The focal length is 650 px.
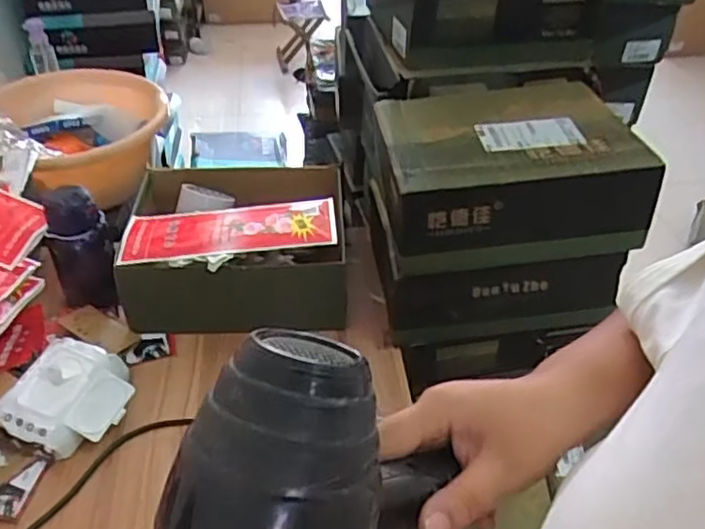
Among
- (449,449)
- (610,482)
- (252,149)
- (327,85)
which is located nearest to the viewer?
(610,482)

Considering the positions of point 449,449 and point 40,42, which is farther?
point 40,42

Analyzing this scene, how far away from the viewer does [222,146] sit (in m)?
2.098

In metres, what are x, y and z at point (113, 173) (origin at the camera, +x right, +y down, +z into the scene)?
(-0.465, -0.177, 1.258)

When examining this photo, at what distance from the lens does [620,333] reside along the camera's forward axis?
40.0 cm

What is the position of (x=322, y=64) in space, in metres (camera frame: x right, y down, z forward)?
(-0.089, -0.586, 1.925)

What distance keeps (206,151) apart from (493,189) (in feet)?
4.798

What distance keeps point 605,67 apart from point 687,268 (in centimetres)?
105.3

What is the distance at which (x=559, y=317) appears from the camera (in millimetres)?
925

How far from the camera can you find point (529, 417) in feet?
1.124

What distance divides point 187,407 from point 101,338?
16.9 cm

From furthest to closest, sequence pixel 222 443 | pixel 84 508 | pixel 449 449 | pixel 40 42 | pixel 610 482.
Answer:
pixel 40 42 → pixel 84 508 → pixel 449 449 → pixel 610 482 → pixel 222 443

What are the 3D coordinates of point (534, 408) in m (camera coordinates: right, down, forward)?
(0.096, 0.076, 0.346)

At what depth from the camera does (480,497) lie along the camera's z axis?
30.9cm

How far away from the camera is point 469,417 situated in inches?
13.22

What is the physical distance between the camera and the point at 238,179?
1.082m

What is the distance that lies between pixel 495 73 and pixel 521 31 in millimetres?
74

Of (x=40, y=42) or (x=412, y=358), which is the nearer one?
(x=412, y=358)

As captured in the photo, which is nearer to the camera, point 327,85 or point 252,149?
point 327,85

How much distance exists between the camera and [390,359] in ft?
3.006

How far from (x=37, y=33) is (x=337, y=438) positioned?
5.119 ft

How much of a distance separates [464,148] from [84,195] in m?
0.531

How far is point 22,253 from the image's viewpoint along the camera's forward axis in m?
0.906
